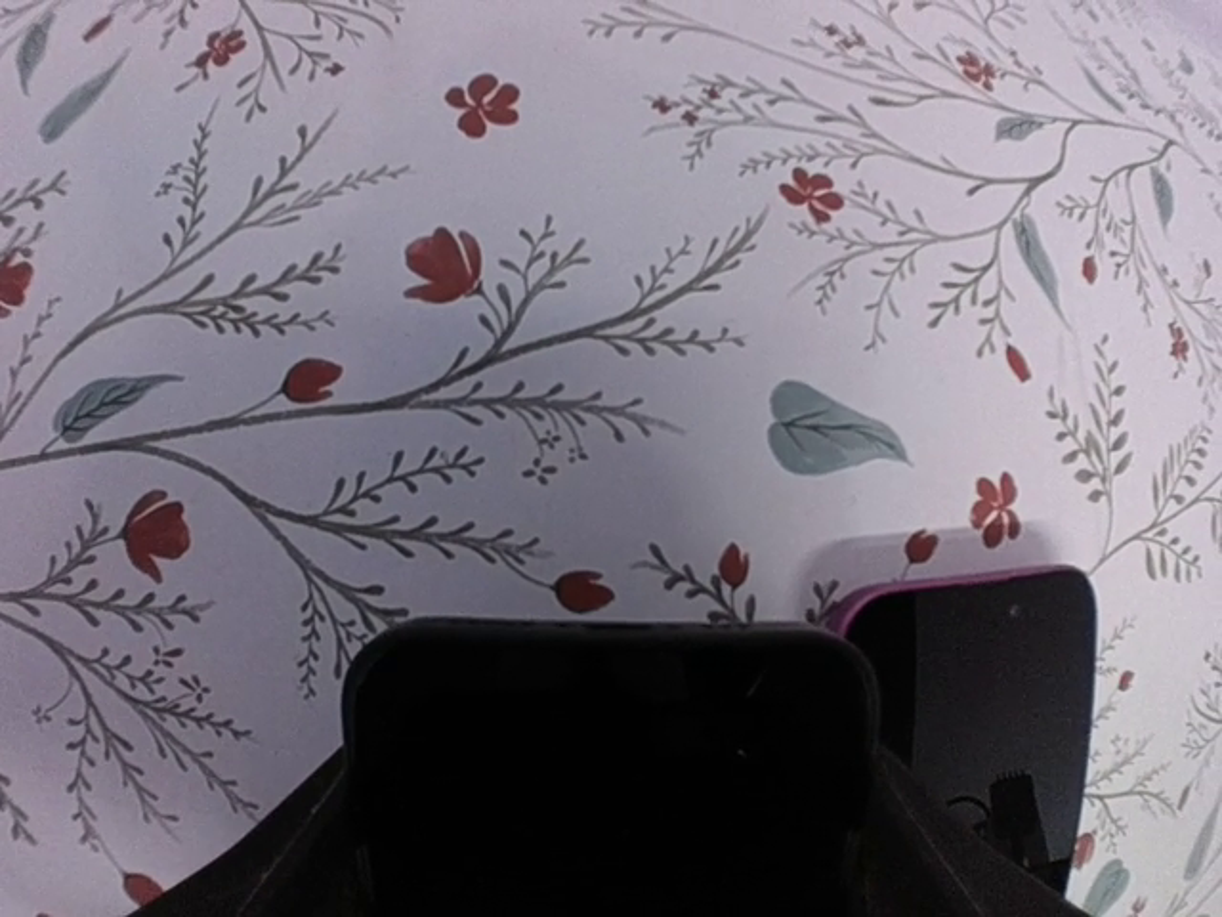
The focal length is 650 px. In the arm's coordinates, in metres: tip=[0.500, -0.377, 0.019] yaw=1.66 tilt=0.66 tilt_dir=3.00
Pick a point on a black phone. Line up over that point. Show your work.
Black phone: pixel (545, 768)
Where the gripper would land: (607, 779)
Gap right in the image ≈ -0.011 m
Gap up in the image ≈ 0.004 m
Image right, in the arm's axes = (cos(yaw), sin(yaw)) = (cos(1.66), sin(1.66)) = (-0.089, 0.996)
Image up, in the arm's axes = (-sin(yaw), cos(yaw)) = (-0.996, -0.089)
Move = gap right × image right + gap up × image up = -0.011 × (-0.089, 0.996) + 0.004 × (-0.996, -0.089) = (-0.003, -0.011) m
New position = tip + move = (0.500, -0.377) + (-0.003, -0.011) = (0.497, -0.388) m
Length of the move = √((-0.003)² + (-0.011)²) = 0.011 m
Already lined up (within 0.02 m)? 0.011 < 0.02, so yes
